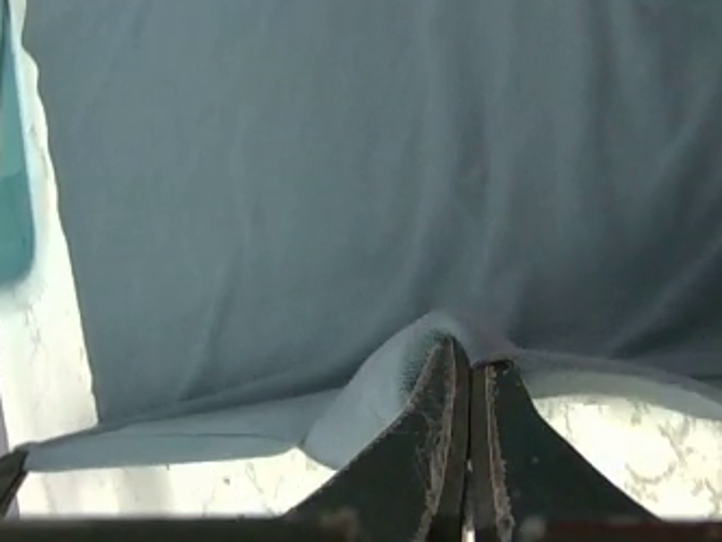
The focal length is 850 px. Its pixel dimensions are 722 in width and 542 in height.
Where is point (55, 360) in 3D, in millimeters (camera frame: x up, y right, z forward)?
(-75, -254, 756)

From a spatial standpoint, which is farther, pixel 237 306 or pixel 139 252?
pixel 139 252

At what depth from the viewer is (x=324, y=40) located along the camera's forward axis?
1.415ft

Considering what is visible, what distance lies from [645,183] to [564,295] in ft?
0.184

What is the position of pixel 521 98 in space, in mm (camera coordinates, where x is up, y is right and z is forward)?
(70, 65, 335)

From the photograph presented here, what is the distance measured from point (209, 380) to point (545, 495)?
487 mm

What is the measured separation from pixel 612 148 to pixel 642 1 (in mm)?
53

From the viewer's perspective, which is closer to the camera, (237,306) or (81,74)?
(237,306)

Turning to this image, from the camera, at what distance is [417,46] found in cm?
37.9

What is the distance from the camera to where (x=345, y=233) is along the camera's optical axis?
1.412 ft

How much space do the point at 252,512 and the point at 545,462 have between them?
0.462 metres

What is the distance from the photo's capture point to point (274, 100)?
470mm

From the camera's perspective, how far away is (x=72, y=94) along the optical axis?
0.679 m

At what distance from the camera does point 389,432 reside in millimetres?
104

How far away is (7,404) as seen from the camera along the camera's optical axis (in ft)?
2.829

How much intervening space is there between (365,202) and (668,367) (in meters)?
0.187

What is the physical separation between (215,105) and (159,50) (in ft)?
0.259

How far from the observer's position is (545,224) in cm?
33.0

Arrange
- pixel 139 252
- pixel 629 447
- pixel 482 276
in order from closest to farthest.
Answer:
pixel 629 447 → pixel 482 276 → pixel 139 252

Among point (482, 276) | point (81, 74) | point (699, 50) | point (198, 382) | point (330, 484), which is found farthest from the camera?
point (81, 74)

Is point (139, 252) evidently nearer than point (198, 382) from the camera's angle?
No

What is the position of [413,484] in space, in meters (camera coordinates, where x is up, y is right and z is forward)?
(-0.022, 0.005, 0.087)

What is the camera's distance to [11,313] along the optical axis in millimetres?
829
